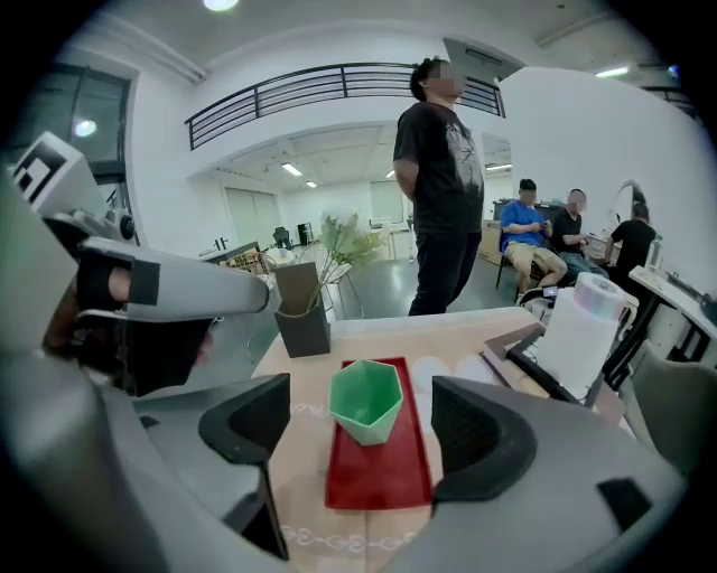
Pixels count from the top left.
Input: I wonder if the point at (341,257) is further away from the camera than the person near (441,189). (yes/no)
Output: no
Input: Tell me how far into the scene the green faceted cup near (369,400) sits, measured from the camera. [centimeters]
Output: Close to 17.6 centimeters.
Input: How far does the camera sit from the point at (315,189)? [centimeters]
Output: The camera is 457.5 centimeters from the point at (315,189).
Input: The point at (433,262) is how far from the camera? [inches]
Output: 26.3 inches or so.
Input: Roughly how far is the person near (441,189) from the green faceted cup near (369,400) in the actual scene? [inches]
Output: It comes to 28.1 inches.
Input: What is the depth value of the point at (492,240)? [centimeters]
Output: The depth is 219.3 centimeters.
